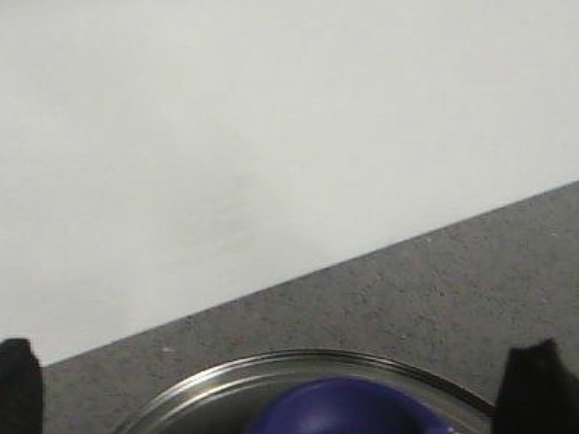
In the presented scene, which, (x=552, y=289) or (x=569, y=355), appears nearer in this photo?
(x=569, y=355)

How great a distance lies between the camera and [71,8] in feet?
1.17

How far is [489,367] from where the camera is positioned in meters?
0.49

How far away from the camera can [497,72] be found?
54.7 cm

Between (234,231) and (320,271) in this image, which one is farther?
(320,271)

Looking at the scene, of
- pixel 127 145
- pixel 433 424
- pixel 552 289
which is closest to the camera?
pixel 433 424

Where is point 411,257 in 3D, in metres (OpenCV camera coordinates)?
(0.092, 0.030, 0.568)

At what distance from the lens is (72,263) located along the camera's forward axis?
1.432 ft

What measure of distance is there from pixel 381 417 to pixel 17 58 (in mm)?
250

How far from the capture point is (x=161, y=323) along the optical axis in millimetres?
499

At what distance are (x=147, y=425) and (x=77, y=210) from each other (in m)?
0.19

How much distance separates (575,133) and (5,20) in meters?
0.48

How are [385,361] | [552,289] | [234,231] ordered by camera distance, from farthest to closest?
1. [552,289]
2. [234,231]
3. [385,361]

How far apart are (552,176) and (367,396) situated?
1.630ft

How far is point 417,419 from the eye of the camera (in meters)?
0.21

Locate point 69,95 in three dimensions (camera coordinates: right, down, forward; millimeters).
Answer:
(-112, -62, 381)

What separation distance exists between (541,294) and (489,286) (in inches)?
1.42

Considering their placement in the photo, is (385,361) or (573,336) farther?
(573,336)

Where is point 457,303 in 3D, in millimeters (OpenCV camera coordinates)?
(117, 60, 532)

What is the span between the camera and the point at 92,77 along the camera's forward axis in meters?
0.38

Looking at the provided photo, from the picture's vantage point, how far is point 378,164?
1.744ft

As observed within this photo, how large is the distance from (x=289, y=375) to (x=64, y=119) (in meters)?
0.19

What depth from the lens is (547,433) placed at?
0.10 m
